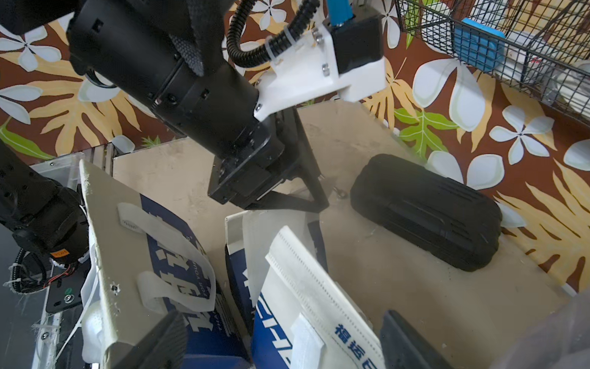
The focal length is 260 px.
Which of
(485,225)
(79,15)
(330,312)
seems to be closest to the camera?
(79,15)

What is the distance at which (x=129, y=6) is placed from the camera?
0.129m

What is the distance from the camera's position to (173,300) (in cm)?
24.2

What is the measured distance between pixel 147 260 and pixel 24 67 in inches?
21.08

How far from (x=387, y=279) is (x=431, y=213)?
13.3 centimetres

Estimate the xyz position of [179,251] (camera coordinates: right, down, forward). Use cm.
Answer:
(-14.9, 8.0, 32.0)

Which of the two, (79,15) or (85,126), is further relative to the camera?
(85,126)

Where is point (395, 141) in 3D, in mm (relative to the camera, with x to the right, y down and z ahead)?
(266, -108, 698)

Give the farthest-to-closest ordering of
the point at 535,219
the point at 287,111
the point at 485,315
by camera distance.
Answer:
1. the point at 535,219
2. the point at 485,315
3. the point at 287,111

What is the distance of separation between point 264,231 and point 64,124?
25.45 inches

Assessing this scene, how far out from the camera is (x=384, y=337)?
0.096 metres

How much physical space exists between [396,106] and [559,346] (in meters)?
0.620

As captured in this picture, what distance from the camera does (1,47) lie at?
0.444 m

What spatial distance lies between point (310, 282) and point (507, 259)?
0.496 m

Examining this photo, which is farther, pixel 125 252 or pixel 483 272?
pixel 483 272

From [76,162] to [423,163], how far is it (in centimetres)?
87.7

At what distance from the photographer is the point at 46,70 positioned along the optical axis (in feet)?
1.624

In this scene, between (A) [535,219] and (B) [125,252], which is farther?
(A) [535,219]

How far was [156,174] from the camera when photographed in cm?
59.2

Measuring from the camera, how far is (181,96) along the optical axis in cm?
15.1

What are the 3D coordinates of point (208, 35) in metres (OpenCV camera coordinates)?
(-0.044, -0.070, 0.126)

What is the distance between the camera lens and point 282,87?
0.173 meters

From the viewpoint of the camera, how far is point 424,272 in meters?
0.467
